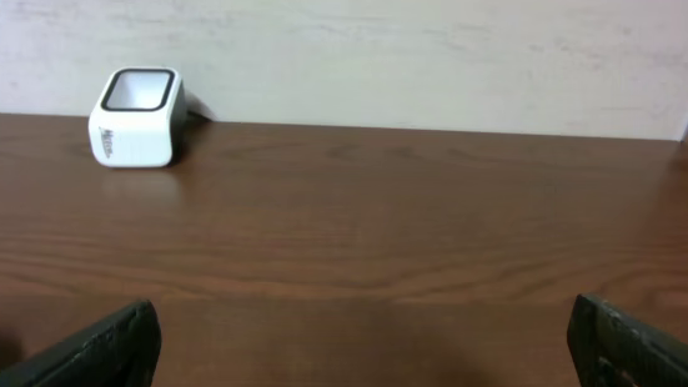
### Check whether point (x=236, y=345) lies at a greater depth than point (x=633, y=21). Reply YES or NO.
NO

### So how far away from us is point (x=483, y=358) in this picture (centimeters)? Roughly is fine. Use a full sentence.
The depth of point (x=483, y=358) is 28 centimeters.

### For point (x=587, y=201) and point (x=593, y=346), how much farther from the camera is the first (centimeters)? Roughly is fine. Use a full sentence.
The offset in depth of point (x=587, y=201) relative to point (x=593, y=346) is 38 centimeters.

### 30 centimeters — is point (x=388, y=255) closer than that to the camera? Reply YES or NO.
NO

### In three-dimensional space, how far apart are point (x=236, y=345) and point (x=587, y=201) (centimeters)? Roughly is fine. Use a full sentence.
Measured in 3D, the distance from point (x=236, y=345) to point (x=587, y=201) is 41 centimeters.

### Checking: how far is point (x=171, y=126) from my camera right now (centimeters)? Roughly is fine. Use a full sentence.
Point (x=171, y=126) is at a depth of 47 centimeters.

